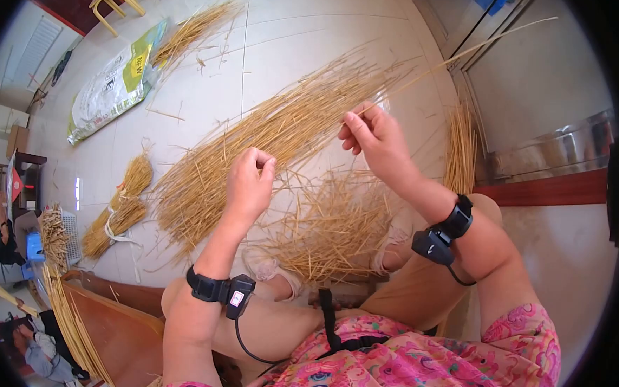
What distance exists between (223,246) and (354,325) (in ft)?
0.930

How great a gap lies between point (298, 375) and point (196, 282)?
0.624ft

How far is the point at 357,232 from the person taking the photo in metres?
0.678

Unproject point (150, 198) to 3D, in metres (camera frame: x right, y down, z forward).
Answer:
(-0.667, 0.021, 0.730)

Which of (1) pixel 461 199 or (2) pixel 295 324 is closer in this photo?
(1) pixel 461 199

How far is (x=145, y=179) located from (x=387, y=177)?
0.886 m

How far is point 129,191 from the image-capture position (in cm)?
67.6

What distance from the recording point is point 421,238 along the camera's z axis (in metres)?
0.253

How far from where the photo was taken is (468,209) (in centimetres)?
22.7

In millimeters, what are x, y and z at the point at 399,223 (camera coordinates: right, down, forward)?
(297, 97, 667)

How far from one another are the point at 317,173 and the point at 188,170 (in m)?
0.476

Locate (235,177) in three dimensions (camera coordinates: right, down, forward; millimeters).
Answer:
(-103, -22, 290)

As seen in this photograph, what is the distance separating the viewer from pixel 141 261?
28.04 inches

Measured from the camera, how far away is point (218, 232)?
270 mm

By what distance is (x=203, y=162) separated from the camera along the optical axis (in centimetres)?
70.5

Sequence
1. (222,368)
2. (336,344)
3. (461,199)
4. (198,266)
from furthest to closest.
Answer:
1. (222,368)
2. (336,344)
3. (198,266)
4. (461,199)

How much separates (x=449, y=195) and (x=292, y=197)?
1.748ft

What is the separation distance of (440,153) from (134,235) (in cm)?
132.7

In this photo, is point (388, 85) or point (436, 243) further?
point (388, 85)

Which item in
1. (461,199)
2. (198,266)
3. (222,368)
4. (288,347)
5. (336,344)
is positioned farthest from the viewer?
(222,368)

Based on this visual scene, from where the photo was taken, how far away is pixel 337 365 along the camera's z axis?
22.2 centimetres

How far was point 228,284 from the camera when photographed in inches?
10.85

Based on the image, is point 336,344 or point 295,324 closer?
point 336,344
